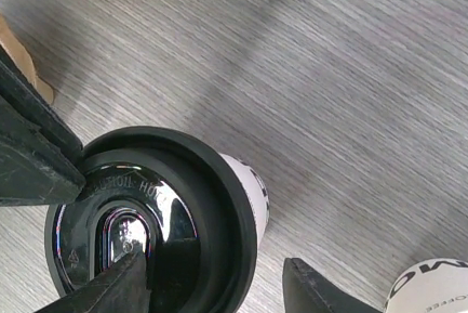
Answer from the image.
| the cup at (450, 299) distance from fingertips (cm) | 9 |
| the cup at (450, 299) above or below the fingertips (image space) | below |
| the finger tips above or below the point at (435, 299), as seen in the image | above |
